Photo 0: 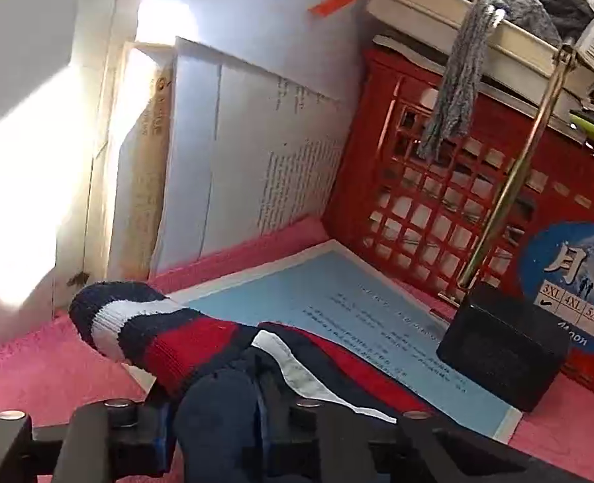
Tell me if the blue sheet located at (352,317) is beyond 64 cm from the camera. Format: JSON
{"estimate": false}
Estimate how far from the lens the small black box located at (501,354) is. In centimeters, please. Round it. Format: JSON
{"estimate_cm": 24}
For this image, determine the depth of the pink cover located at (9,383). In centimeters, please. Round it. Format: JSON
{"estimate_cm": 16}
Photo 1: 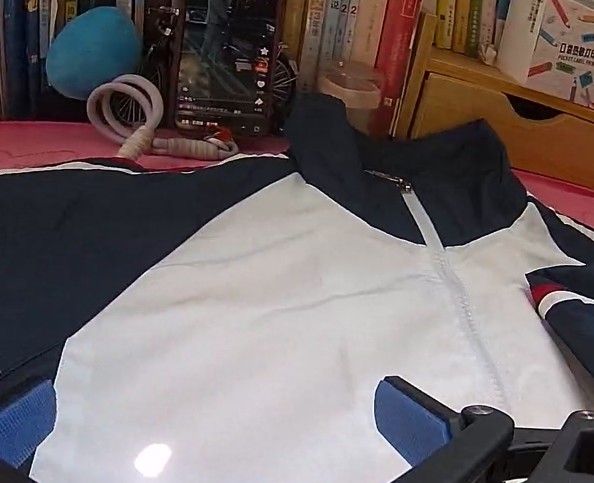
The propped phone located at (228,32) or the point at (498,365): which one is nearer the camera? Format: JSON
{"estimate": "point at (498,365)"}
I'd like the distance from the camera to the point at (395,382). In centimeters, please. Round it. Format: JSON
{"estimate_cm": 13}
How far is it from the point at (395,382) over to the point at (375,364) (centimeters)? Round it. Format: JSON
{"estimate_cm": 9}
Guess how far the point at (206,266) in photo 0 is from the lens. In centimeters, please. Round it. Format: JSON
{"estimate_cm": 26}
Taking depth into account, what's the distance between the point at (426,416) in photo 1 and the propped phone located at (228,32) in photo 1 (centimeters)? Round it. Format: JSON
{"estimate_cm": 32}
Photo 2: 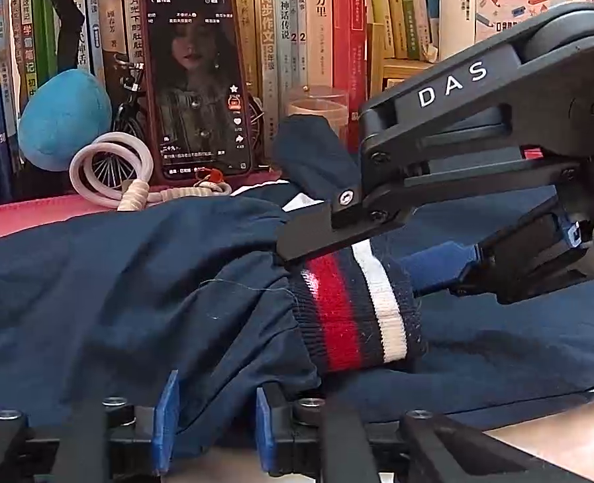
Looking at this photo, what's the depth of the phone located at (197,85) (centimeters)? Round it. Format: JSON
{"estimate_cm": 36}
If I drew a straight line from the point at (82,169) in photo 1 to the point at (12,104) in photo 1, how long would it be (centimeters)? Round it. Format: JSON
{"estimate_cm": 15}
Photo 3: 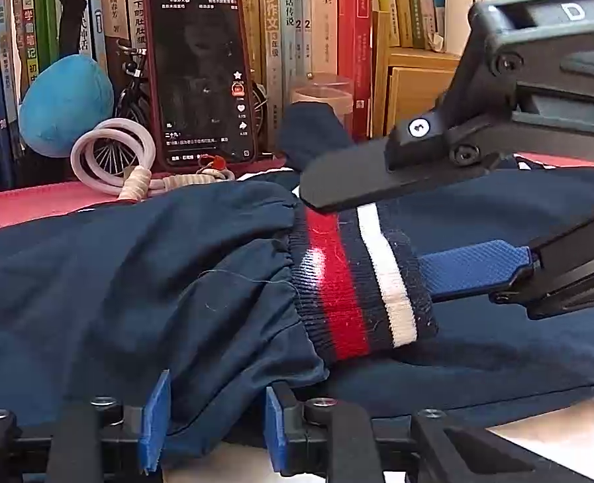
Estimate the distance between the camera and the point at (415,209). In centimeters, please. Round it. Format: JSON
{"estimate_cm": 28}
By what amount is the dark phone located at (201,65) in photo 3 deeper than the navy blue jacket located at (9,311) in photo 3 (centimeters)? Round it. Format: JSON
{"estimate_cm": 19}
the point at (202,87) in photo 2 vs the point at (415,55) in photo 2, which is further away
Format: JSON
{"estimate": "point at (415,55) in photo 2"}
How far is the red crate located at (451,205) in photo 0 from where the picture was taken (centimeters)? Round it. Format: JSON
{"estimate_cm": 31}
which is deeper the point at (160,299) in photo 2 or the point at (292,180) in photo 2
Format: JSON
{"estimate": "point at (292,180) in photo 2"}
